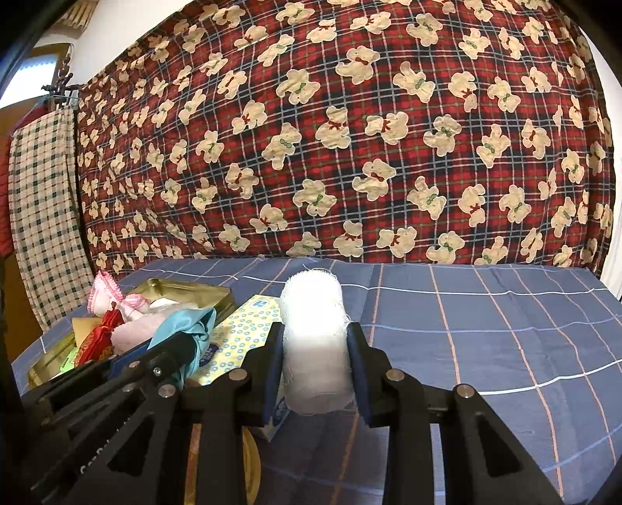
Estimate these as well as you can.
1. i need the depth for the surface at [474, 291]
Answer in cm. Answer in a sentence.
It's about 30.1 cm away.
2. i need the depth for the surface at [407, 123]
Answer in cm. Answer in a sentence.
It's about 31.4 cm away.
3. i need the depth for the surface at [438, 184]
Answer in cm. Answer in a sentence.
It's about 35.2 cm away.
